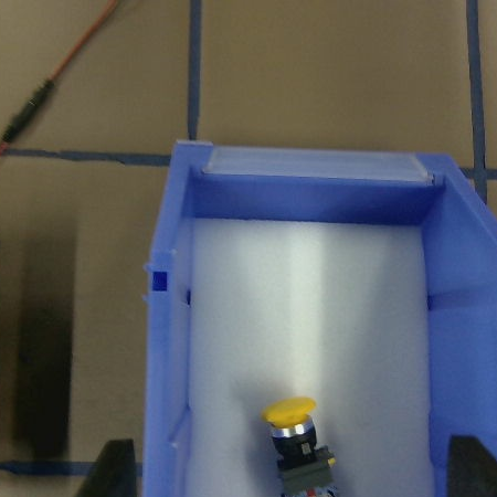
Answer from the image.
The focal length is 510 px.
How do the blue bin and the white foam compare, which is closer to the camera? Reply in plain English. I'd say the blue bin.
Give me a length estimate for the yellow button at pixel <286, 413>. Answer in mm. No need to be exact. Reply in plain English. That's around 35 mm.
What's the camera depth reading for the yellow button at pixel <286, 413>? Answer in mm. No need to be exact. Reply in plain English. The camera is 335 mm from the yellow button at pixel <286, 413>.
